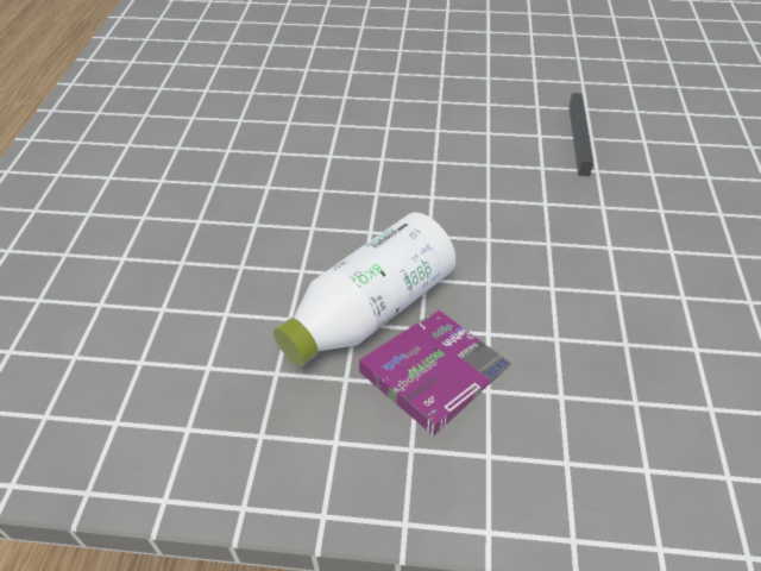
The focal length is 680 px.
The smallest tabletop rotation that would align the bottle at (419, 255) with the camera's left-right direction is 44 deg.
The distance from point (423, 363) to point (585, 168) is 25.1 centimetres.
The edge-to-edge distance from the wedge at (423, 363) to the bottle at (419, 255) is 1.0 centimetres.
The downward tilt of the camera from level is 48 deg.
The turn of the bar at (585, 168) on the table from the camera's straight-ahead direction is 7 deg.
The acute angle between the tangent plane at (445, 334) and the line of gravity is 80 deg.
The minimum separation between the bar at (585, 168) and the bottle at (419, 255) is 17.4 centimetres.
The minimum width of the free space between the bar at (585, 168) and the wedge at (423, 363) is 19.9 centimetres.
